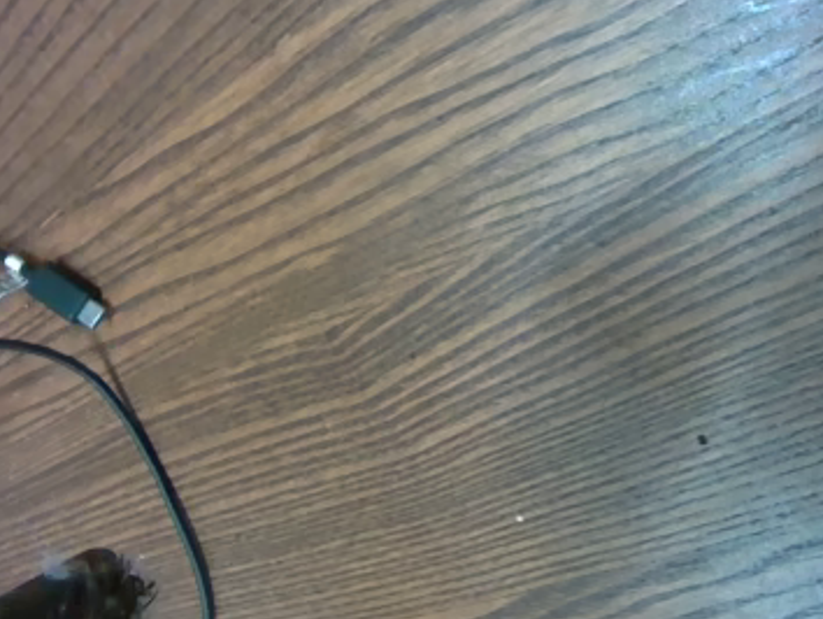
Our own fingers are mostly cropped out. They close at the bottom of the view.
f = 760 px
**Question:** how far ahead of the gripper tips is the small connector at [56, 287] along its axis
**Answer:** About 16 centimetres along the axis.

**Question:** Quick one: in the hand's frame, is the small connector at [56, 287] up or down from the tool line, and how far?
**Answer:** Move the gripper 2 centimetres down.

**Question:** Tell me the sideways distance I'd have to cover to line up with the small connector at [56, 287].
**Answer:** Estimate: 16 centimetres to the left.

